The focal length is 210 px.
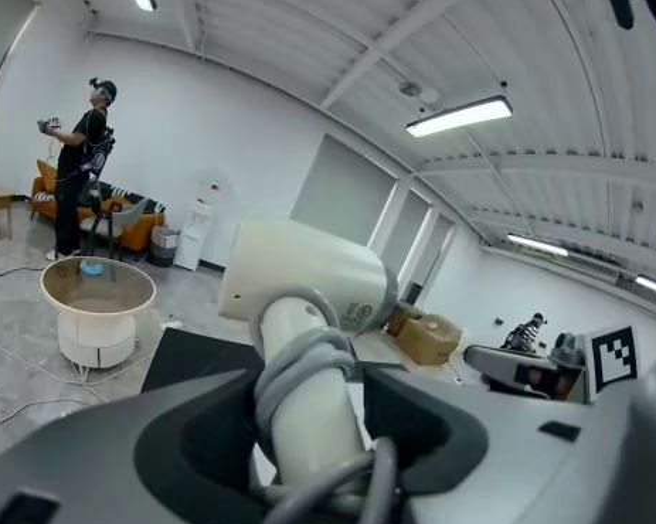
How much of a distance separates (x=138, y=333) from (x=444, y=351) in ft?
11.797

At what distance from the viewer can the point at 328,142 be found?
2.923m

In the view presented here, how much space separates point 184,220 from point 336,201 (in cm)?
212.6

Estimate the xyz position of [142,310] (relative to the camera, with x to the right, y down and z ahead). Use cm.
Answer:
(-86.3, 22.6, 77.9)

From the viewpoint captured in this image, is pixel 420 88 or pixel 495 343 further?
pixel 495 343

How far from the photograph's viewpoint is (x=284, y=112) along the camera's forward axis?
8.273 feet

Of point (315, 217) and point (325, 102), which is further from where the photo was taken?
point (315, 217)

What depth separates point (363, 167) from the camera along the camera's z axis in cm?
326.5

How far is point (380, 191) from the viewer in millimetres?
3501

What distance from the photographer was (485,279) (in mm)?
4627

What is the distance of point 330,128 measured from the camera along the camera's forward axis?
2842 mm

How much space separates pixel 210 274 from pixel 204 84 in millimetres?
2486

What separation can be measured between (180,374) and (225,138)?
2887 millimetres

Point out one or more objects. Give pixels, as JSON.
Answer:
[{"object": "hair dryer", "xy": [305, 285]}]

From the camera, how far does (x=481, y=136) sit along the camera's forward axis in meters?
1.978

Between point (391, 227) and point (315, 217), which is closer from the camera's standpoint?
point (315, 217)

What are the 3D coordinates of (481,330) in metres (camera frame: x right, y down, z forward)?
(3.617, 1.579, 4.375)

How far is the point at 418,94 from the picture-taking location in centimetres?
147.9
